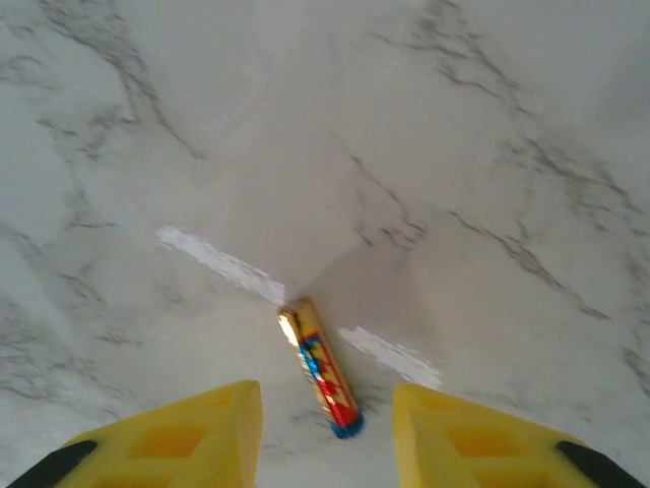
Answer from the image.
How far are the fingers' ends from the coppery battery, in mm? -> 17 mm
